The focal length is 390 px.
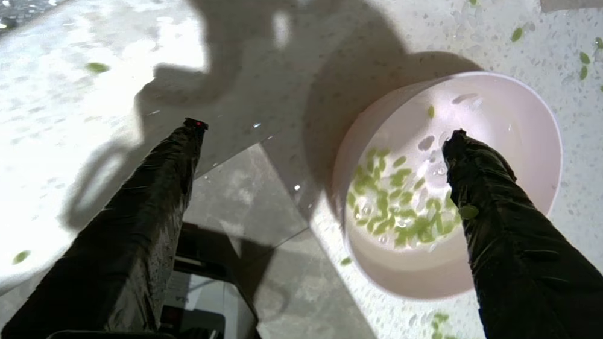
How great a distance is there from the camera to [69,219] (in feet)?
0.637

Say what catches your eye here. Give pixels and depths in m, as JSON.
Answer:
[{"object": "pink bowl", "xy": [407, 149], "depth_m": 0.241}]

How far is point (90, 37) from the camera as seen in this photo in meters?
0.172

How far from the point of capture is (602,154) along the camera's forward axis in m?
0.308

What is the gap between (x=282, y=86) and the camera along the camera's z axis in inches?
8.27

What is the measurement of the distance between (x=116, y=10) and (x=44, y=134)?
0.066 m

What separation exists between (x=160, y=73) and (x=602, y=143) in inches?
12.41

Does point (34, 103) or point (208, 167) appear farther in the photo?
point (208, 167)

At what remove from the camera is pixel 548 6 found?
0.248 metres

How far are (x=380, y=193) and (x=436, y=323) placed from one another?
13.3 centimetres

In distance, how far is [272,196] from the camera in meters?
0.232

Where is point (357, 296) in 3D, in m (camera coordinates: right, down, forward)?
(0.039, 0.089, 0.276)

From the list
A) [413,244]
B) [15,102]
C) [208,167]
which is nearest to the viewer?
[15,102]

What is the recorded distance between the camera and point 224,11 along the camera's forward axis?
0.188 metres

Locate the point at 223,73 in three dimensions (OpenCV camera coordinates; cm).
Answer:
(-3.9, -4.8, 19.8)

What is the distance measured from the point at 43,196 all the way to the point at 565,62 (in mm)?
322

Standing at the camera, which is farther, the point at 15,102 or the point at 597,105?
the point at 597,105

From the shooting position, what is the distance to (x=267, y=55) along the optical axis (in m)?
0.202
